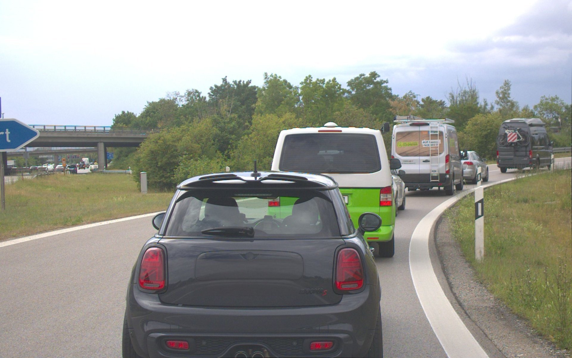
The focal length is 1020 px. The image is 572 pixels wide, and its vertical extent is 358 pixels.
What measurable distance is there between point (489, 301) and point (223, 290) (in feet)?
18.4

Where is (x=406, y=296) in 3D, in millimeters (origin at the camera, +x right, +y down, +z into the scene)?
(1341, 1319, 11207)

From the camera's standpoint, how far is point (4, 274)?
13345 millimetres

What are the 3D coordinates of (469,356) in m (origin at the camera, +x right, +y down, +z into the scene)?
(1.43, 1.39, 7.88)

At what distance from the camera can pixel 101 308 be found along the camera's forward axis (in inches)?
407

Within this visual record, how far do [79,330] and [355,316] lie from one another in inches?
137

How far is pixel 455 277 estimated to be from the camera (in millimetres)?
13396

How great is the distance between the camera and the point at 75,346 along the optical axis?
27.4 feet

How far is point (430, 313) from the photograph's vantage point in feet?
33.0

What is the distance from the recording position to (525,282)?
11470mm

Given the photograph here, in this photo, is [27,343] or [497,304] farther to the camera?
[497,304]

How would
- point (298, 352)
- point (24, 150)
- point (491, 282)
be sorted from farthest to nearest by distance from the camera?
point (24, 150) → point (491, 282) → point (298, 352)

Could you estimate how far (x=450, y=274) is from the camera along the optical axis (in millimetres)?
13380

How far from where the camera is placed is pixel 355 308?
21.0 feet

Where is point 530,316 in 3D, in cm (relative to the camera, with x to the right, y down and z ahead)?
(240, 136, 996)

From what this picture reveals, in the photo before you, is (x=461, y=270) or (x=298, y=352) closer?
(x=298, y=352)

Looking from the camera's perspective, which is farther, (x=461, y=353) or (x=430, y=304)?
(x=430, y=304)

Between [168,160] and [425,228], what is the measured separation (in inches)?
1710

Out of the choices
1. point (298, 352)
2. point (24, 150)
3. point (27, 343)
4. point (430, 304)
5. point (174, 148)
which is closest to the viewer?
point (298, 352)

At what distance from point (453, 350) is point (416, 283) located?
418 cm

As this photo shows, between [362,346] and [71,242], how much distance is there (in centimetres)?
1223

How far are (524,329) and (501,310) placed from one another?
3.93ft

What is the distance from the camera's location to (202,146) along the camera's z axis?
64430 mm
